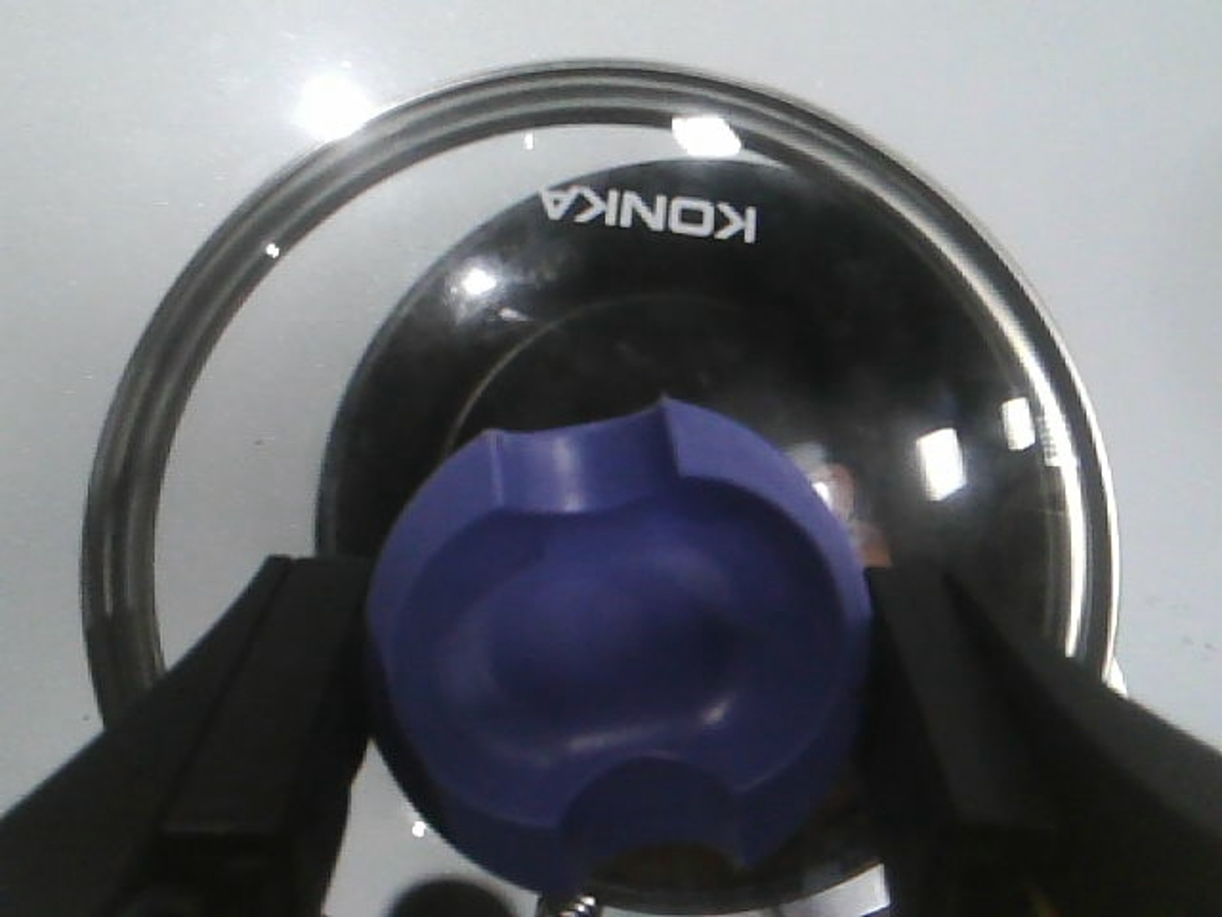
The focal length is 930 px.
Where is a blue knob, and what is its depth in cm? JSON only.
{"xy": [621, 610], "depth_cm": 9.5}
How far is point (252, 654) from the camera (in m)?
0.088
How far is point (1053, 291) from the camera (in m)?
0.308
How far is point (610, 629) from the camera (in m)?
0.095
